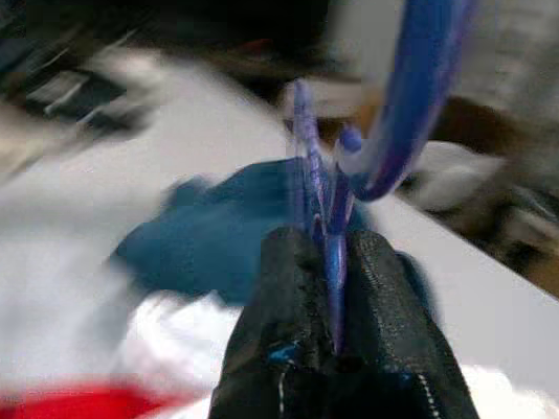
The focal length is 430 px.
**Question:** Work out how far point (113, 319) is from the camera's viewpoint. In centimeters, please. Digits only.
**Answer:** 36.2

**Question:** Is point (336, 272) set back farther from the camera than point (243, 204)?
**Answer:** no

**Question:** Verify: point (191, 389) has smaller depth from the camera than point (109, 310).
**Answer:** yes

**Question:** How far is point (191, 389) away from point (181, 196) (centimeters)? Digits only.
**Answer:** 29.4

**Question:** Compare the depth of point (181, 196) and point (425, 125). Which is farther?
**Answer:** point (181, 196)

